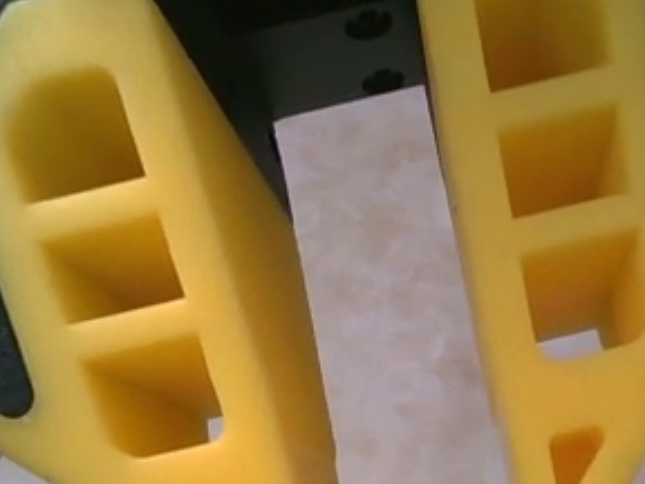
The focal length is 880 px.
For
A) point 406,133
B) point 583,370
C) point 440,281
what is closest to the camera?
point 583,370

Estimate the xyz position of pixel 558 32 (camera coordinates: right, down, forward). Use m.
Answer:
(0.022, -0.020, 0.084)

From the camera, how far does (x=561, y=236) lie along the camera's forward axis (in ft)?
0.252

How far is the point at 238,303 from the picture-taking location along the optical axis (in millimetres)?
81

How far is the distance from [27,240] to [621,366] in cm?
5.4

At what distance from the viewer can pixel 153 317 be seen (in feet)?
0.268

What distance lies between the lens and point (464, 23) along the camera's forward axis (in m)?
0.078

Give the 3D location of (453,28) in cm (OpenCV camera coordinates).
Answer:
(1.1, -1.8, 7.8)

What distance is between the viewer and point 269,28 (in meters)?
0.121

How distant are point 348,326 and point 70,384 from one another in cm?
34.8

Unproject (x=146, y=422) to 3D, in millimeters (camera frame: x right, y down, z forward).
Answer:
(-17, 18, 90)

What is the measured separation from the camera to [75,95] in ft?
0.278

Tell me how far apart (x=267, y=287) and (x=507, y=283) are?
0.098 ft

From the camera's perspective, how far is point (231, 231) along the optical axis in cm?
8.7

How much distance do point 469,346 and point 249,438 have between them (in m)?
0.345

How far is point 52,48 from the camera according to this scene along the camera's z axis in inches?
3.24

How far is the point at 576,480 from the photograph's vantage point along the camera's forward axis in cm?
7.8

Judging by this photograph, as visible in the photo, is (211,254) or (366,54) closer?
(211,254)

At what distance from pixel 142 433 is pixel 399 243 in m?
0.382

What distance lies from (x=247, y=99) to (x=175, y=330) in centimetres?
4.9

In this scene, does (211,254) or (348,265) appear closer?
(211,254)

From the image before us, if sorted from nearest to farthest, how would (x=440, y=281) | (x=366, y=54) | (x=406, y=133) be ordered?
(x=366, y=54) < (x=440, y=281) < (x=406, y=133)

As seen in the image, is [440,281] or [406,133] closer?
[440,281]
